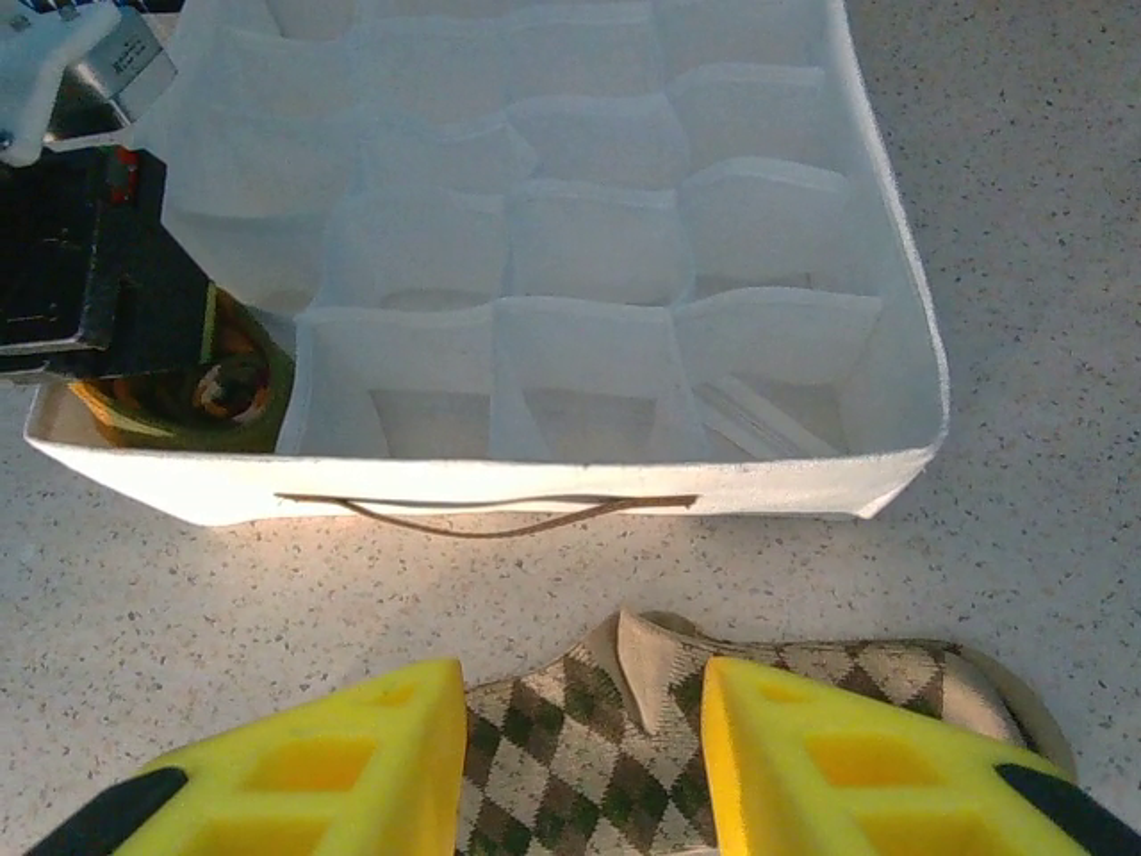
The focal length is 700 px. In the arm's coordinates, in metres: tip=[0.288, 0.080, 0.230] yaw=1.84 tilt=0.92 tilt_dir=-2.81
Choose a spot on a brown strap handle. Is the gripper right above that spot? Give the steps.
Brown strap handle: at (553, 525)
Going straight down, the gripper lands at: (626, 750)
Offset right in the picture ≈ -0.031 m
Offset up in the picture ≈ 0.098 m
Picture right, in the arm's axes = (cos(yaw), sin(yaw)) = (cos(1.84), sin(1.84)) = (-0.266, 0.964)
Picture up, in the arm's axes = (-sin(yaw), cos(yaw)) = (-0.964, -0.266)
Move = offset right × picture right + offset up × picture up = -0.031 × (-0.266, 0.964) + 0.098 × (-0.964, -0.266) = (-0.086, -0.056) m
New position = tip + move = (0.288, 0.080) + (-0.086, -0.056) = (0.202, 0.024) m
Length of the move = √((-0.086)² + (-0.056)²) = 0.103 m
Lined up (within 0.02 m)? 0.103 ≥ 0.02, so no
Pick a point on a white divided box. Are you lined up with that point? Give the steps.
White divided box: at (576, 254)
Going straight down, the gripper lands at: (626, 750)
Offset right in the picture ≈ -0.015 m
Offset up in the picture ≈ 0.220 m
Picture right, in the arm's axes = (cos(yaw), sin(yaw)) = (cos(1.84), sin(1.84)) = (-0.266, 0.964)
Picture up, in the arm's axes = (-sin(yaw), cos(yaw)) = (-0.964, -0.266)
Move = offset right × picture right + offset up × picture up = -0.015 × (-0.266, 0.964) + 0.220 × (-0.964, -0.266) = (-0.208, -0.073) m
New position = tip + move = (0.288, 0.080) + (-0.208, -0.073) = (0.080, 0.007) m
Length of the move = √((-0.208)² + (-0.073)²) = 0.220 m
Lined up (within 0.02 m)? 0.220 ≥ 0.02, so no
